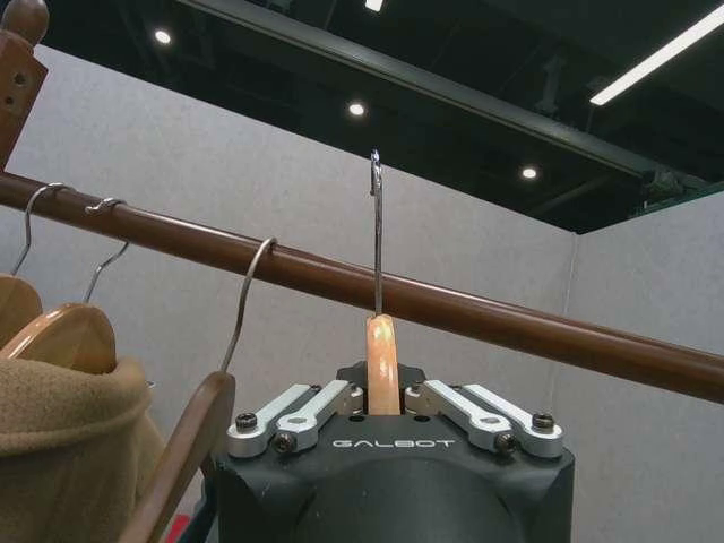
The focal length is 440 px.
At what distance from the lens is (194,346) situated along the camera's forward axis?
98.3 centimetres

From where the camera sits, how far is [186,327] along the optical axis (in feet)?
3.236

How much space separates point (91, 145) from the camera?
1.001 m

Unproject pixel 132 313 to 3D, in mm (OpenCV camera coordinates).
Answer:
(-496, 88, 974)

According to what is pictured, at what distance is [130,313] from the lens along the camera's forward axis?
3.193ft

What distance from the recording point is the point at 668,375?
22.6 centimetres

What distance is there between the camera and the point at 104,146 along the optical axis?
39.61 inches

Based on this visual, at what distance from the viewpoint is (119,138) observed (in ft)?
3.323

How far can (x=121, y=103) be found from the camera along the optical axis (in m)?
1.020

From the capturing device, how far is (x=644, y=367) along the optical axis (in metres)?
0.228
